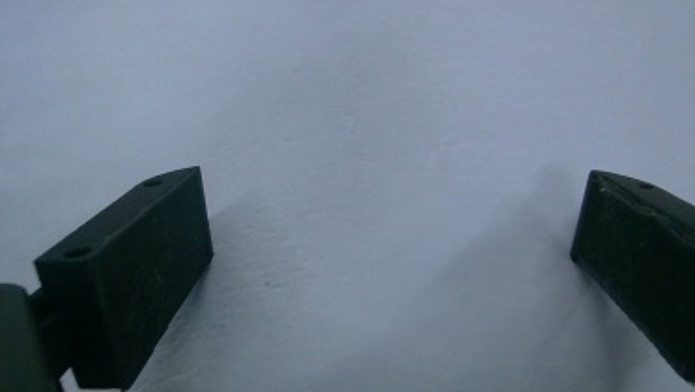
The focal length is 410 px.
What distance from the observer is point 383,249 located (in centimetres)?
10.0

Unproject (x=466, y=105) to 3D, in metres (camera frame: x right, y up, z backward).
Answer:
(0.035, 0.027, -0.118)

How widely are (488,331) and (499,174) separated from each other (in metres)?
0.042

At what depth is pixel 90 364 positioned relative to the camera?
0.063 meters

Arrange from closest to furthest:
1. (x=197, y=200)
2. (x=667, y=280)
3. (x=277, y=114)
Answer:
1. (x=667, y=280)
2. (x=197, y=200)
3. (x=277, y=114)

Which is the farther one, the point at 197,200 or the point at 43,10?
the point at 43,10

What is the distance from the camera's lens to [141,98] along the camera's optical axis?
4.75 inches

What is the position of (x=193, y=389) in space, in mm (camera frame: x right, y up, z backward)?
(-33, -41, -88)

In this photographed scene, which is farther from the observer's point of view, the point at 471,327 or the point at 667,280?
the point at 471,327

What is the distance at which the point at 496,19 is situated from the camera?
5.24 inches

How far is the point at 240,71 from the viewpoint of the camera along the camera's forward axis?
124 millimetres

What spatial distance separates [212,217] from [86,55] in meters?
0.071

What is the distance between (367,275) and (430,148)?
0.040 m

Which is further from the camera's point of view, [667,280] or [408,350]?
[408,350]

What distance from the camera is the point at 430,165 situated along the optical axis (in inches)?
4.33

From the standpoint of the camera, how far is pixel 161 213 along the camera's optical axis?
75 mm

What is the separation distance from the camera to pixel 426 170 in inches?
4.30

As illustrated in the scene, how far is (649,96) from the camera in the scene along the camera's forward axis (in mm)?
119

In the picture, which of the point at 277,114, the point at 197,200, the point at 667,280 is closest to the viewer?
the point at 667,280

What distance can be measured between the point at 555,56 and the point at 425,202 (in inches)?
2.71

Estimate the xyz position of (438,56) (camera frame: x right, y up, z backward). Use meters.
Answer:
(0.029, 0.044, -0.126)

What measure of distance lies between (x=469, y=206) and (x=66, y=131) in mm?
113

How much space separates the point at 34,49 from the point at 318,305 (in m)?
0.119
